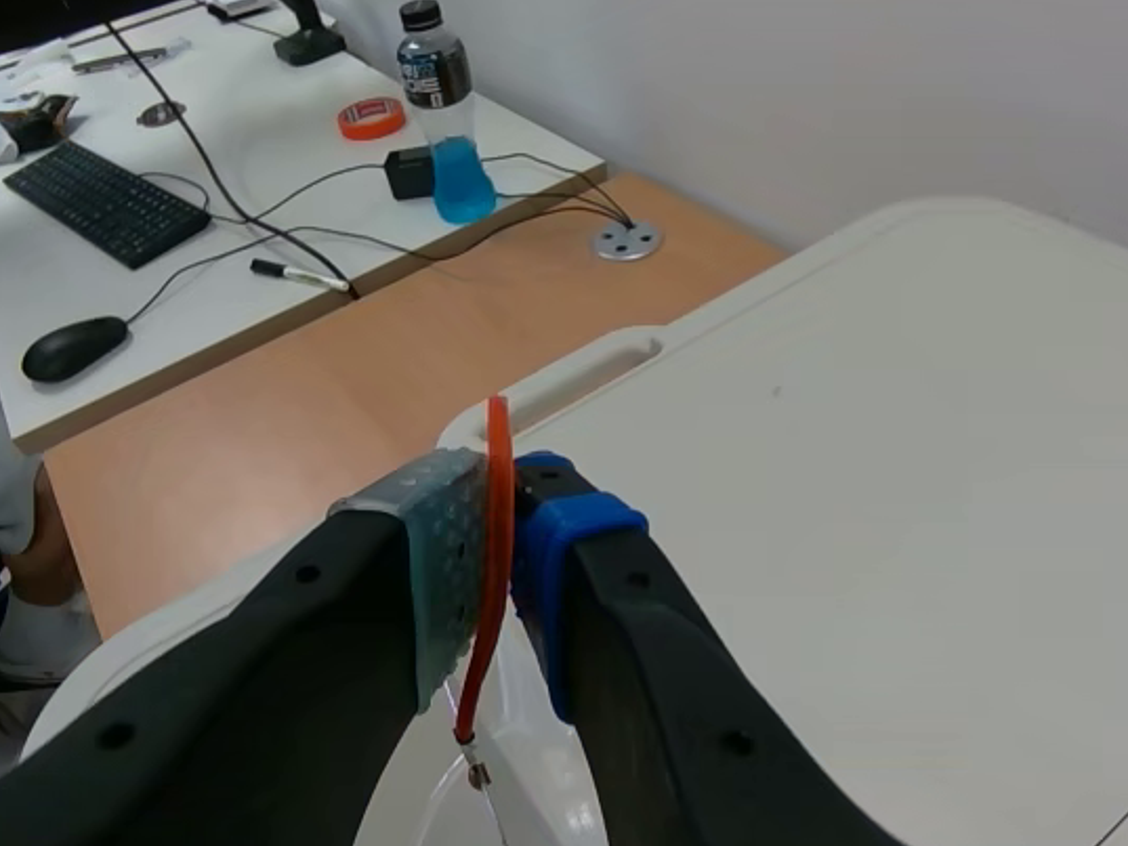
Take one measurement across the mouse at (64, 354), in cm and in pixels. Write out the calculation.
Real size ~ 10.7 cm
Edge pixels: (26, 373), (127, 323)
Size in pixels = sqrt((127 - 26)**2 + (373 - 323)**2) = 113 px
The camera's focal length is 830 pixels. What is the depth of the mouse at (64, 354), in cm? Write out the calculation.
Distance from the camera = focal length * real size / size in pixels = 830 * 10.7 / 113 = 78.6 cm
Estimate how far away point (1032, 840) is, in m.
0.240
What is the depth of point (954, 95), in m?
0.601
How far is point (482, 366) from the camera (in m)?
0.766
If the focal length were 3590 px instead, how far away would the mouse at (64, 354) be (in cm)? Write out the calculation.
Distance from the camera = focal length * real size / size in pixels = 3590 * 10.7 / 113 = 339.9 cm
